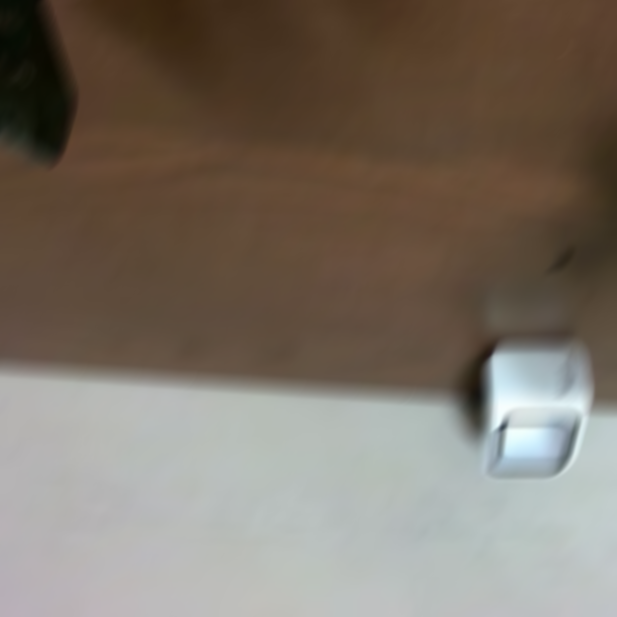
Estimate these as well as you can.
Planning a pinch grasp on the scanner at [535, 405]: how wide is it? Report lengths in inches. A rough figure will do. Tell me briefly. I'd put it at 4 inches.
